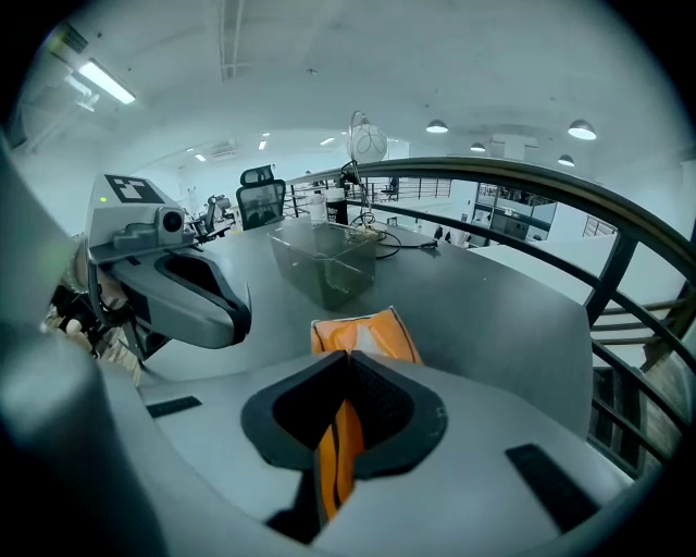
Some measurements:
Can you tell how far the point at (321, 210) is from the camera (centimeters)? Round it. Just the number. 69
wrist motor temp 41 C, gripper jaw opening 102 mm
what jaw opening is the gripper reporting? The gripper reports a jaw opening of 102 mm.
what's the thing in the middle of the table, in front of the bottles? It's a clear, box-shaped container with an open top.
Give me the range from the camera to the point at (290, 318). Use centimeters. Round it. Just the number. 25
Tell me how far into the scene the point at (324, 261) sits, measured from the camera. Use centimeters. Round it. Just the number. 23
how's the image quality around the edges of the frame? It's a fisheye view with strong distortion, and the corners go dark.
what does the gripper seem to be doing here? Gripping or handling an orange item on a table
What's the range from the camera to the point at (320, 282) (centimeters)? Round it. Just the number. 24
